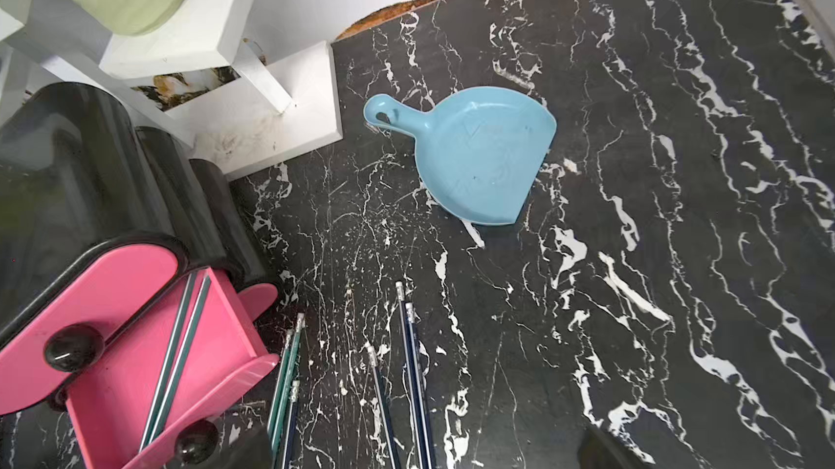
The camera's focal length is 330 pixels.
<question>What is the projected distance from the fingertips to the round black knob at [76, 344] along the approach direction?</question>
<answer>Approx. 11.9 cm.</answer>
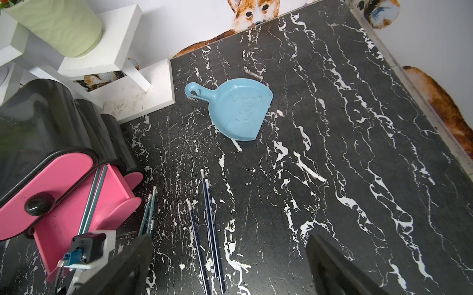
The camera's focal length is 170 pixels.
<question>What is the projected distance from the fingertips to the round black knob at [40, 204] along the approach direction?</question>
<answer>Approx. 11.7 cm.</answer>
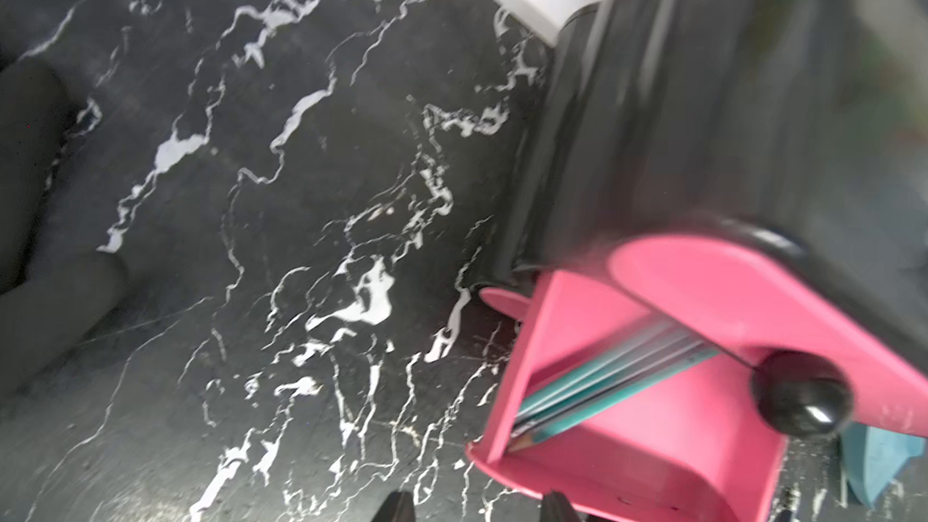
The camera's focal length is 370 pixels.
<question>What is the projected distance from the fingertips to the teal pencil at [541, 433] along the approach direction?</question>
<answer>Approx. 7.0 cm.</answer>
